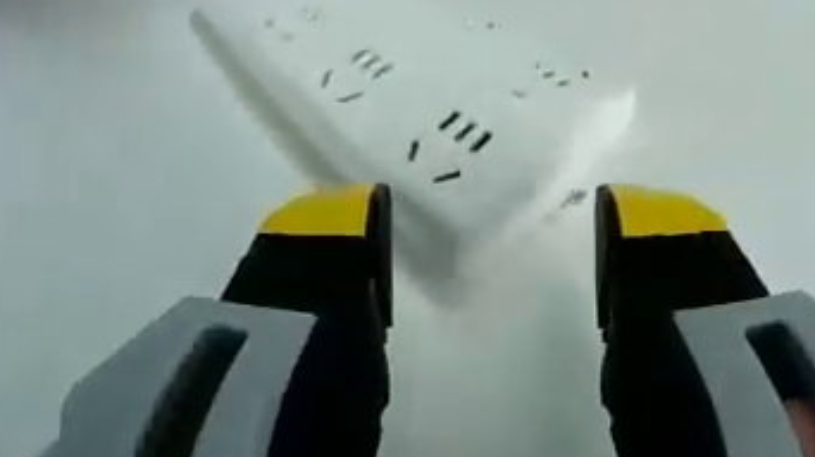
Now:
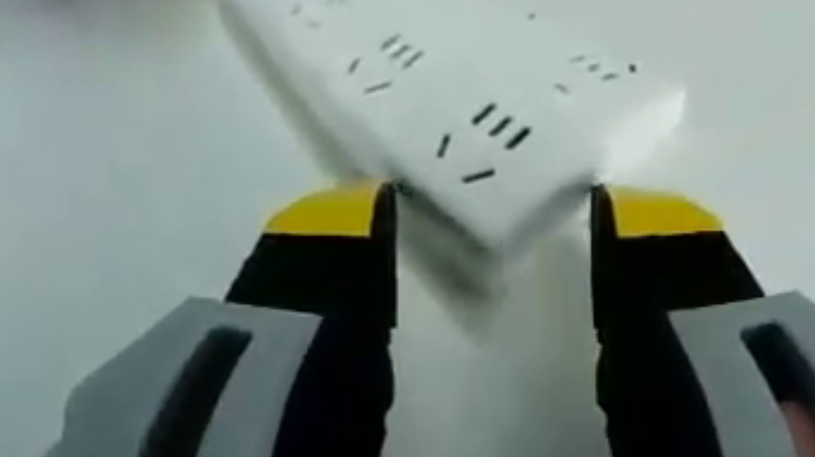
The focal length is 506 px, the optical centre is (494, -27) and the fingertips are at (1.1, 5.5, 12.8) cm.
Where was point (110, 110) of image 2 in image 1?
[90, 120]
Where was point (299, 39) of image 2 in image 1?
[273, 51]
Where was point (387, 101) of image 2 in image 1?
[359, 109]
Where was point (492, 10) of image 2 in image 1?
[452, 22]
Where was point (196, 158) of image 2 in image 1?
[177, 166]
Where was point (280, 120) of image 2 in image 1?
[256, 128]
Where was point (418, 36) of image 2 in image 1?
[386, 49]
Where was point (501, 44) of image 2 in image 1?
[464, 54]
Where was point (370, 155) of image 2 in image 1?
[346, 160]
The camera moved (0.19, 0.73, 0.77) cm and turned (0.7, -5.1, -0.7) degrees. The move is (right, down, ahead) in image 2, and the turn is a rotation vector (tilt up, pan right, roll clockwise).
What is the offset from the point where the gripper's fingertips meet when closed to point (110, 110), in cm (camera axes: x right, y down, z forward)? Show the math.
In image 1: (90, 120)
Lens distortion: too large to triangulate
Depth by eye ≈ 14.6 cm
Right of the camera ≈ -14.6 cm
Down from the camera ≈ 5.2 cm
From the fingertips = (right, down, depth) - fingertips = (-14.6, 5.2, 14.6) - (1.1, 5.5, 12.8) = (-15.7, -0.3, 1.8) cm
Between the fingers? no
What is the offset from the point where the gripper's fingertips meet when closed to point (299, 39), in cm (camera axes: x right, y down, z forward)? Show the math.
In image 1: (273, 51)
Lens distortion: too large to triangulate
Depth by eye ≈ 17.1 cm
Right of the camera ≈ -7.0 cm
Down from the camera ≈ 2.4 cm
From the fingertips = (right, down, depth) - fingertips = (-7.0, 2.4, 17.1) - (1.1, 5.5, 12.8) = (-8.1, -3.1, 4.3) cm
Between the fingers? no
